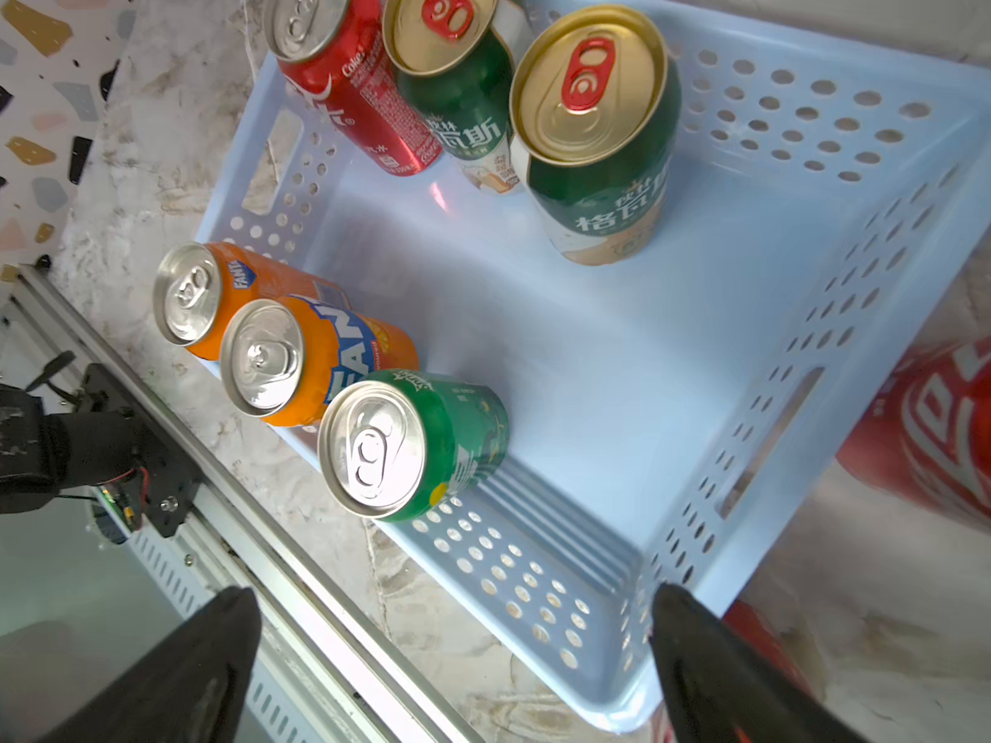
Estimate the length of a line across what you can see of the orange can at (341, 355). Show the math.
Real size ≈ 11.4 cm
Endpoints: (220, 369), (414, 347)
Size in the image = √((414 − 220)² + (369 − 347)²) = 195 px
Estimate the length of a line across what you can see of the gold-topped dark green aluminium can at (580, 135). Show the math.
Real size ≈ 5.7 cm
Endpoints: (515, 137), (675, 133)
Size in the image = √((675 − 515)² + (137 − 133)²) = 160 px
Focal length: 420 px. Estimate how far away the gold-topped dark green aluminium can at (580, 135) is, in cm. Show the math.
Depth = focal length × real size ÷ size in the image = 420 × 5.7 ÷ 160 = 15.0 cm
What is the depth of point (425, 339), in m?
0.298
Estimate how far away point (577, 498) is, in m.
0.252
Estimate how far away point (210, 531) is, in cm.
38.1
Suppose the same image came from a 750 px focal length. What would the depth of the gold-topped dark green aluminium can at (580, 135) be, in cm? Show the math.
Depth = focal length × real size ÷ size in the image = 750 × 5.7 ÷ 160 = 26.7 cm
